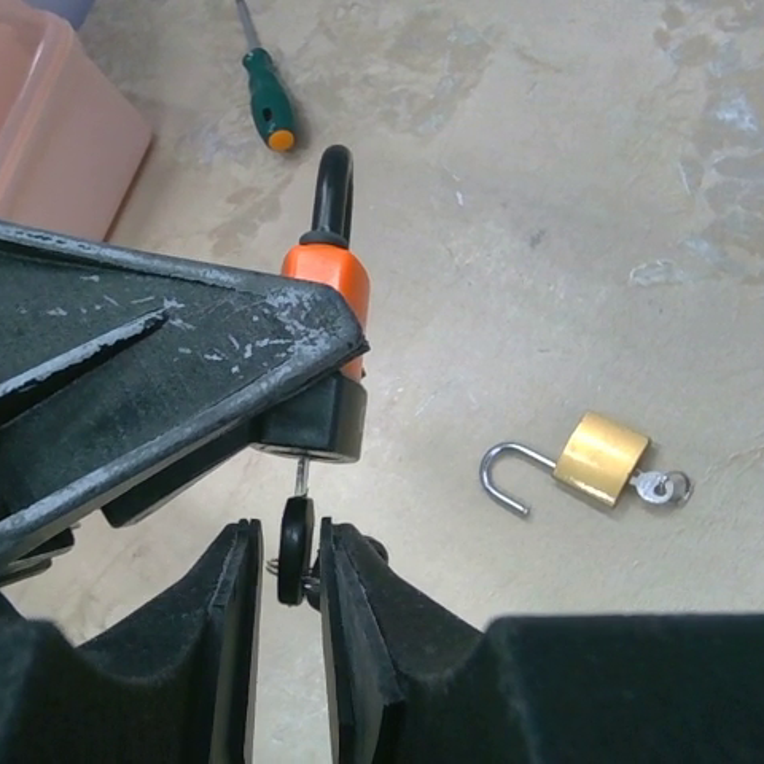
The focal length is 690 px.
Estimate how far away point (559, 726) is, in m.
0.031
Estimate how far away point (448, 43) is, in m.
0.428
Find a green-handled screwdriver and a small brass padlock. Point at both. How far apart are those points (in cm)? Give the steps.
Green-handled screwdriver: at (271, 107), depth ~ 44.9 cm
Small brass padlock: at (594, 468), depth ~ 31.8 cm
Difference in the image plane ~ 26.9 cm
Depth difference = 44.9 - 31.8 = 13.1 cm
Distance = sqrt(difference in the image plane**2 + depth difference**2) = sqrt(26.9**2 + 13.1**2) = 29.9 cm
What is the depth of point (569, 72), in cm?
38.6
